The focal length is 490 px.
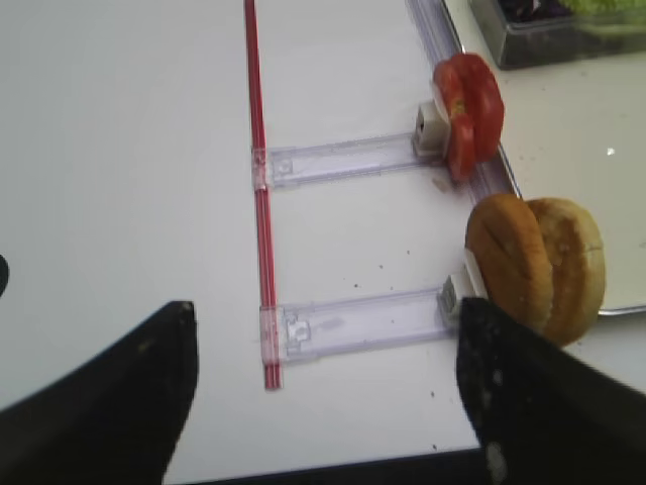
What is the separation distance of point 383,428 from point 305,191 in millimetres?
180

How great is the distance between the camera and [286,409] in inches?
12.18

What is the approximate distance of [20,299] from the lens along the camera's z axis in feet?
1.182

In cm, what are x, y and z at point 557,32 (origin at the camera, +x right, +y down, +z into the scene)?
(19.1, -15.3, 40.9)

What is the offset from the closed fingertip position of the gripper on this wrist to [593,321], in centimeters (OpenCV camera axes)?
(14.0, 2.6, 14.0)

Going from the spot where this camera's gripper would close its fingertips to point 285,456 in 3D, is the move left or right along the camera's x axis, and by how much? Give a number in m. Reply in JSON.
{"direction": "left", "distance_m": 0.024}

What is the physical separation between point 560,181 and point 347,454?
0.247 metres

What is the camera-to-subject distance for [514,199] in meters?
0.275

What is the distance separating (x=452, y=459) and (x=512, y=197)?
0.511 ft

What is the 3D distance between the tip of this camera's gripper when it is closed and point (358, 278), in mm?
230

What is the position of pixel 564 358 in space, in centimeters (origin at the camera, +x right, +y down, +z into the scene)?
(4.2, 2.4, 8.7)

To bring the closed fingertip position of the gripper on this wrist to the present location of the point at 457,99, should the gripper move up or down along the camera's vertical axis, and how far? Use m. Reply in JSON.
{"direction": "up", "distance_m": 0.113}

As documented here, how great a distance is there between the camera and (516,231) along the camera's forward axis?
26.0 cm

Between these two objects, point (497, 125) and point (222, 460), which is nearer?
point (222, 460)

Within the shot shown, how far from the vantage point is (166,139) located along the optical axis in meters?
0.426

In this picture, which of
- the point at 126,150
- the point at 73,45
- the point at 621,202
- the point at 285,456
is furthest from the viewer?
the point at 73,45

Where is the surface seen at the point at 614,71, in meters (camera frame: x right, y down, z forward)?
(0.247, -0.126, 0.426)

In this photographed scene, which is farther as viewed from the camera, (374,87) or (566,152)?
(374,87)

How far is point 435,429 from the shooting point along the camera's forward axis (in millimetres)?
298

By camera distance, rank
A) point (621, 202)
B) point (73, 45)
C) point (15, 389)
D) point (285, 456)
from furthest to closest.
1. point (73, 45)
2. point (621, 202)
3. point (15, 389)
4. point (285, 456)

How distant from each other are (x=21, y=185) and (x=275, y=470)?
0.306 metres

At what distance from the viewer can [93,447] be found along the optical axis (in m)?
0.071

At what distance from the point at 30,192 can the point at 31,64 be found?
160 millimetres

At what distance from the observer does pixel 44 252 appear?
379 mm

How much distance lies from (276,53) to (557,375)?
44.2 centimetres

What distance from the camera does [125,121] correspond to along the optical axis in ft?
1.446

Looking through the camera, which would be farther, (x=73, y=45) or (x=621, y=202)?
(x=73, y=45)
